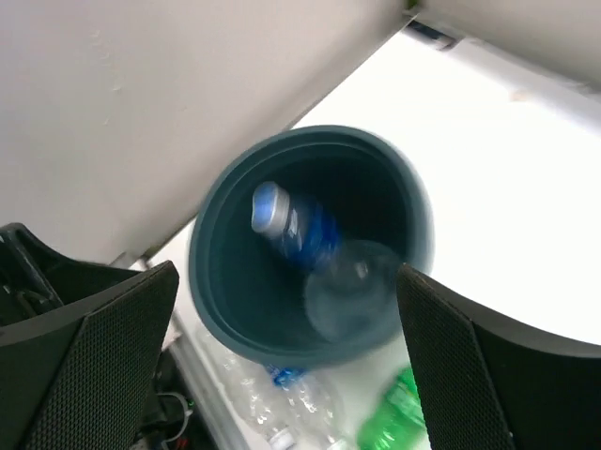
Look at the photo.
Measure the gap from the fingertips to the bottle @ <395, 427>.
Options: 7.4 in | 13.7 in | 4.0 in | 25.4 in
13.7 in
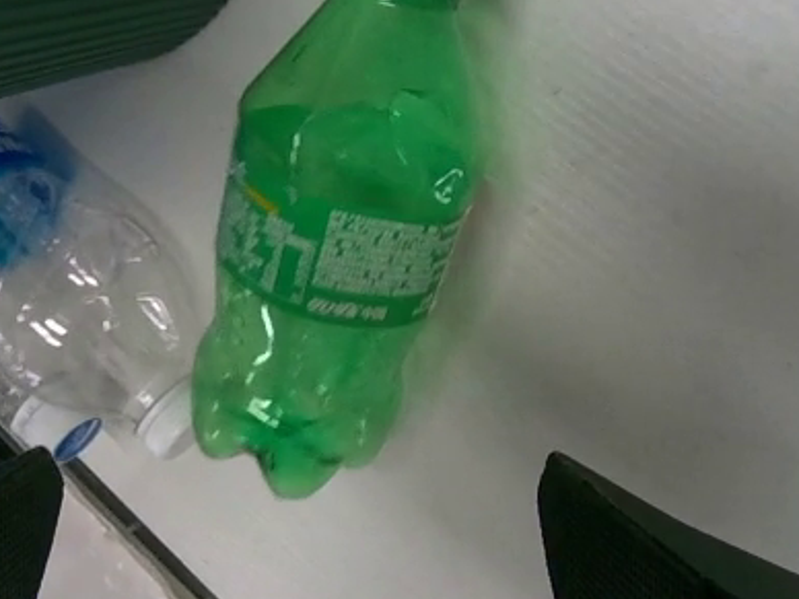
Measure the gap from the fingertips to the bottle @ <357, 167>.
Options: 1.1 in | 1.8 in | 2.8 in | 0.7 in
2.8 in
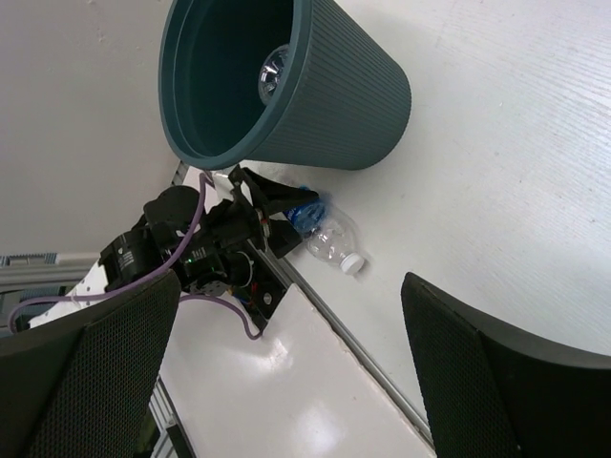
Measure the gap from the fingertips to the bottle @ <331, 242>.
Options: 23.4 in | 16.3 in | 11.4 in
16.3 in
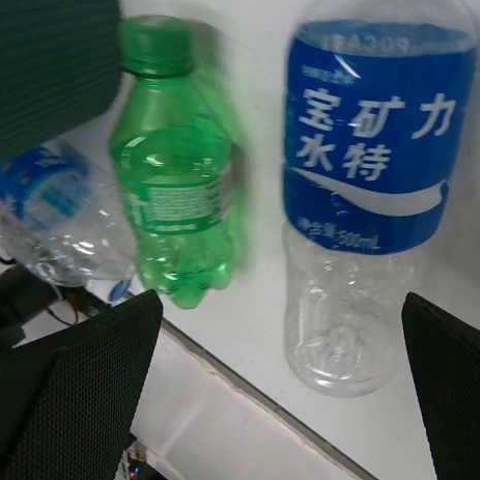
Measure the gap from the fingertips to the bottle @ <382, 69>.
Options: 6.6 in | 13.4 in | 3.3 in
3.3 in
